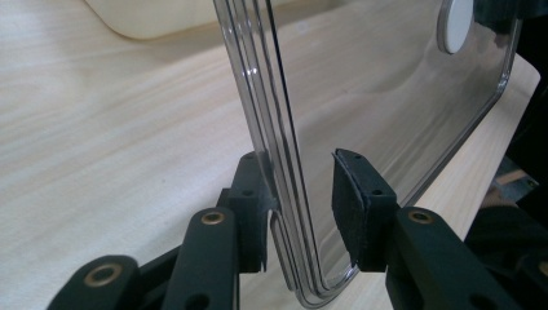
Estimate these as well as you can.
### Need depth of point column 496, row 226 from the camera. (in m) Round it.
About 0.31 m

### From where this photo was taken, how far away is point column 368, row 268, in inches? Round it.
About 3 in

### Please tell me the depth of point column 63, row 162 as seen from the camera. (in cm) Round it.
About 15 cm

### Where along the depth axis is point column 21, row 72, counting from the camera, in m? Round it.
About 0.17 m

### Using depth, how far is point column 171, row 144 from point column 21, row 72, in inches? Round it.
About 4 in

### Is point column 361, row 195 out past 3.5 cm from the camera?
Yes

